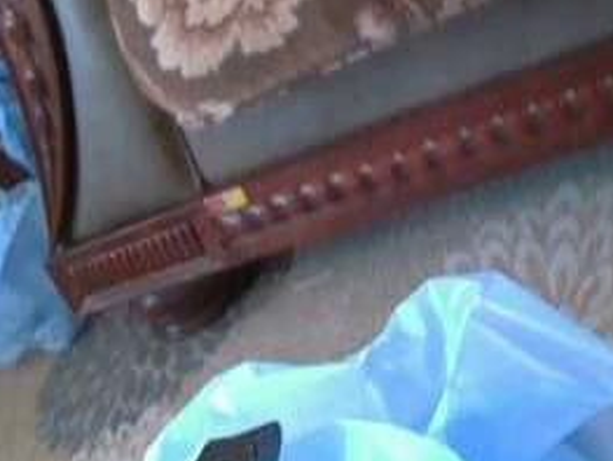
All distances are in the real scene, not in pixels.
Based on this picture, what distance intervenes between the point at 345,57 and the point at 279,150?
19.2 cm

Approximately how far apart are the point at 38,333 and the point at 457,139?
0.755m

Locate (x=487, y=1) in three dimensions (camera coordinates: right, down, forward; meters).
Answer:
(0.164, -0.155, 0.667)

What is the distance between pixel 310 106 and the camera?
0.858 metres

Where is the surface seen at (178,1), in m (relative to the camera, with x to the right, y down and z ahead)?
(-0.121, -0.167, 0.758)

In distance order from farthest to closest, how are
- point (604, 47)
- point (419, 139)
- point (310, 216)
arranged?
point (310, 216)
point (419, 139)
point (604, 47)

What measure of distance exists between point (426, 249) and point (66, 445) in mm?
532

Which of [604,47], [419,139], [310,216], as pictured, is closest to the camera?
[604,47]

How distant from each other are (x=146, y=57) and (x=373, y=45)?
0.239m

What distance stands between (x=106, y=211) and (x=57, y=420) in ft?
0.899

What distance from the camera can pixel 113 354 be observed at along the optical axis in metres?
1.192

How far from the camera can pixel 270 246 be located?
3.138 feet

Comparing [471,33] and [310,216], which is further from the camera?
[310,216]

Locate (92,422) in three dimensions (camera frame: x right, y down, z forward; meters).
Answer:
(-0.286, 0.195, 1.097)

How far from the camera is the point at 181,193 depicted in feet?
3.192

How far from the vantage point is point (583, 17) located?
0.724m

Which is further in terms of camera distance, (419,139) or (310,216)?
(310,216)

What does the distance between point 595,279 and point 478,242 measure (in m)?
0.169

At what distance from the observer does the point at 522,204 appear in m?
0.909

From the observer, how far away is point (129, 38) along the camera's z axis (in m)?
0.801

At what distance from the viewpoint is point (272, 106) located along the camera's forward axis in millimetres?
869

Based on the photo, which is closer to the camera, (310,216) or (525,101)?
(525,101)

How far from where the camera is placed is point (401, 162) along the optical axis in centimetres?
84.9
